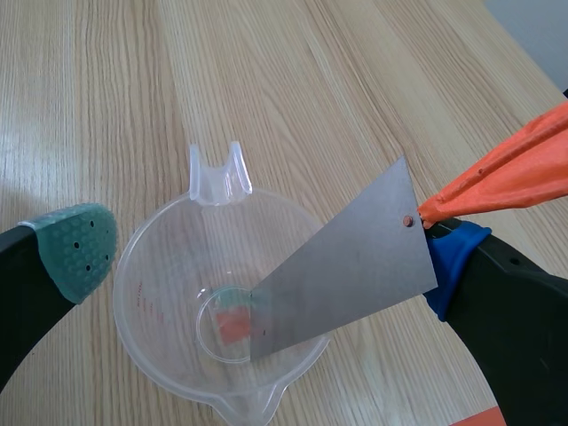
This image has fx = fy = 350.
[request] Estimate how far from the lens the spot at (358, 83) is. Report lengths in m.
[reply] about 0.339 m
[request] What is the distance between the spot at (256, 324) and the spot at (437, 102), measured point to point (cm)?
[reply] about 27.5 cm
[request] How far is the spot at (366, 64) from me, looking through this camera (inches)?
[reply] about 13.9 in
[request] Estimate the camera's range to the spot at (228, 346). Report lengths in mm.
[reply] about 216 mm
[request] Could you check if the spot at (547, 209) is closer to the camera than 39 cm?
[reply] yes
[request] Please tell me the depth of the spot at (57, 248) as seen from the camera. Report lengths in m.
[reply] about 0.087 m
